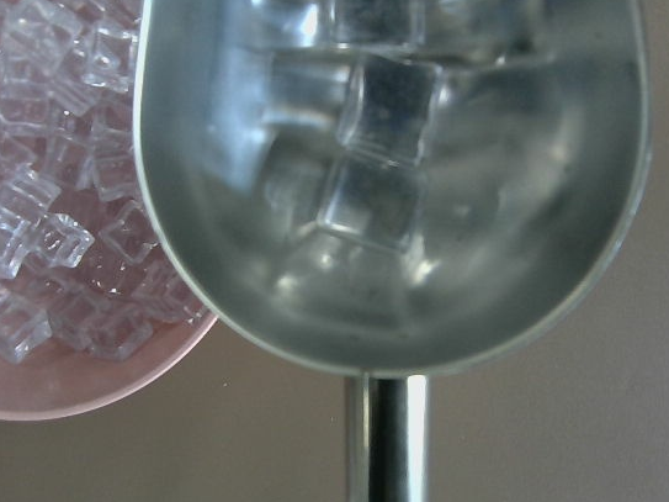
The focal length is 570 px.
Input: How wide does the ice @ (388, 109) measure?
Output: 18 millimeters
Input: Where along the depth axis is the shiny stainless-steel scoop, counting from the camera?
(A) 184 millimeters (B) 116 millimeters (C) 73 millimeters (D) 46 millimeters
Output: (B) 116 millimeters
